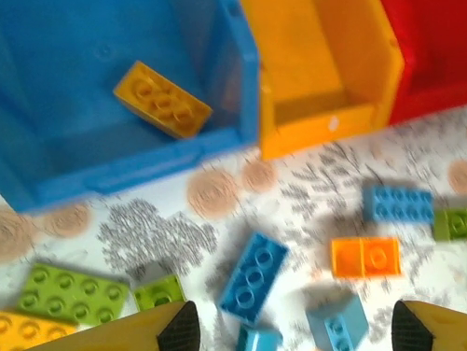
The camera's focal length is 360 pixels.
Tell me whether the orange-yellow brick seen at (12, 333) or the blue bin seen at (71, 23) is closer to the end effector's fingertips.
the orange-yellow brick
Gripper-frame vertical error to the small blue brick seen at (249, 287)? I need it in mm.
down 119 mm
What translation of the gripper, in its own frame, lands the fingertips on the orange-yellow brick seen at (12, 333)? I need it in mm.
left 174 mm, then down 109 mm, then forward 91 mm
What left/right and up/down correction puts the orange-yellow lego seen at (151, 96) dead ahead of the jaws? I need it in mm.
left 104 mm, then up 14 mm
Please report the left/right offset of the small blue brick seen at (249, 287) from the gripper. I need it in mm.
left 32 mm
